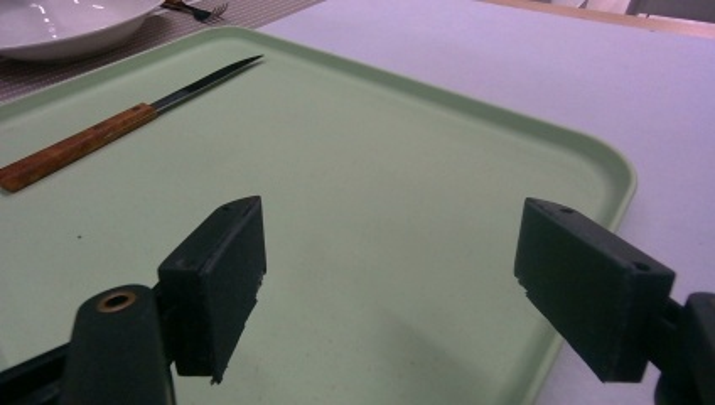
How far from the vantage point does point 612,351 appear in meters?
0.070

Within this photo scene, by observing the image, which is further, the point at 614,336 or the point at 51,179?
the point at 51,179

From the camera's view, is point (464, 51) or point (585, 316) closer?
point (585, 316)

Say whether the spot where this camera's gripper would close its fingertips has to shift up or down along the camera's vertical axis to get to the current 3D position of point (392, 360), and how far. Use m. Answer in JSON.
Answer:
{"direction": "down", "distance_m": 0.053}

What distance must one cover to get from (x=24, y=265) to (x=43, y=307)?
3.3 cm

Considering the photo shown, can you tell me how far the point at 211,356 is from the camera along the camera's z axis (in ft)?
0.222

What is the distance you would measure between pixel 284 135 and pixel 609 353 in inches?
8.20

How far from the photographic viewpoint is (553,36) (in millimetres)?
336

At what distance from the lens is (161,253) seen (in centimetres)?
17.7

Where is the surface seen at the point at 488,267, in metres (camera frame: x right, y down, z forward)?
(0.059, 0.029, 0.163)

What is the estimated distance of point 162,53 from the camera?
33.5cm

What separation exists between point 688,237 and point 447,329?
129 millimetres

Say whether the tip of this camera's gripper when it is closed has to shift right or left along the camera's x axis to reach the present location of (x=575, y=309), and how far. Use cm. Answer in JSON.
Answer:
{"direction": "right", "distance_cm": 3.9}

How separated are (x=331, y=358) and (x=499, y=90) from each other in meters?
0.229

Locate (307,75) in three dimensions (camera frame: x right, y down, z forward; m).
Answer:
(-0.040, -0.103, 0.298)

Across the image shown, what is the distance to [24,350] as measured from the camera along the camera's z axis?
0.476ft

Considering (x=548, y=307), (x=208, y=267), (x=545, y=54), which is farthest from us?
(x=545, y=54)

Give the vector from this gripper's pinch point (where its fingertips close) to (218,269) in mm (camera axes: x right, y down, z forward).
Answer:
(-35, 6, -43)

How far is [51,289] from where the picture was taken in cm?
16.5

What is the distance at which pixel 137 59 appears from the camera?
1.057 ft

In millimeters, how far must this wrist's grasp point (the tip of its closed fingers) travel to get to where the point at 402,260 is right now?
60

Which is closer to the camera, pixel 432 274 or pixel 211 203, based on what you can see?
pixel 432 274

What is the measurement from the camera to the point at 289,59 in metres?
0.318

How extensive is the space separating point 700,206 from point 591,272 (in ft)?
0.551

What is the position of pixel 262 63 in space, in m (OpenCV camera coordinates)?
(-0.083, -0.121, 0.319)

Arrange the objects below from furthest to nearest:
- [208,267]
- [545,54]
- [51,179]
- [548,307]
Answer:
[545,54] → [51,179] → [548,307] → [208,267]

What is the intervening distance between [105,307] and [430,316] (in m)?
0.117
